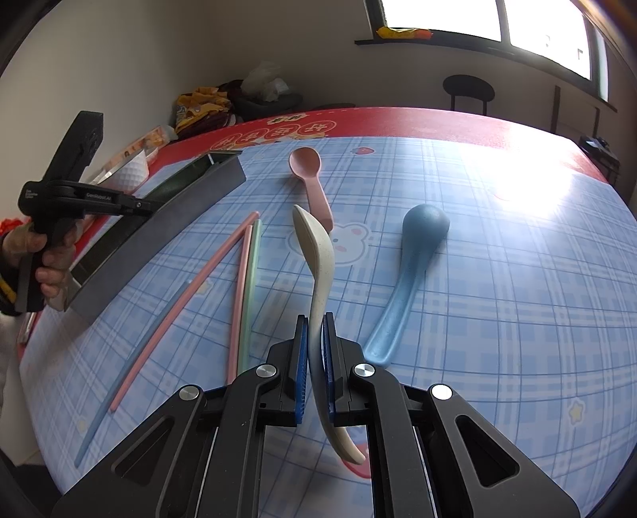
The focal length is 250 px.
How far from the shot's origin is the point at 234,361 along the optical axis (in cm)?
13.3

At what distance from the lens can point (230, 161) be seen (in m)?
0.27

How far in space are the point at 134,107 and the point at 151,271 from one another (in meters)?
0.97

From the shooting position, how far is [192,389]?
63 millimetres

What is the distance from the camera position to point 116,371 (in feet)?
0.47

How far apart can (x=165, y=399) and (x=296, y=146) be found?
14.20 inches

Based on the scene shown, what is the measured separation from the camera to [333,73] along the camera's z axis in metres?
0.94

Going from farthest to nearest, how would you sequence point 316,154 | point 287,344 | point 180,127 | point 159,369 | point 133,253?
point 180,127 > point 316,154 > point 133,253 > point 159,369 > point 287,344

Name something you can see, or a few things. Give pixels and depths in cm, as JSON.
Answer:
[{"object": "cream spoon", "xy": [318, 255], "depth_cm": 12.5}]

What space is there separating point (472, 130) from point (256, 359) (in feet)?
1.48

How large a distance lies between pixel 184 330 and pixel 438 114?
53.1cm

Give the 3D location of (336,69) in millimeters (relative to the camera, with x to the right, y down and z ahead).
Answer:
(108, -950, 914)

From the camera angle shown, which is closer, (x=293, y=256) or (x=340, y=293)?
(x=340, y=293)

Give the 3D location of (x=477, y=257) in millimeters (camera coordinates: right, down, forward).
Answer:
(119, -6, 150)

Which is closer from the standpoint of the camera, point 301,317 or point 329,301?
point 301,317

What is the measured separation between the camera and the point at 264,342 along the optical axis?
0.473 ft

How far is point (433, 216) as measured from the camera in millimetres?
160

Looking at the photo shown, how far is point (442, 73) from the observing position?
0.76 metres
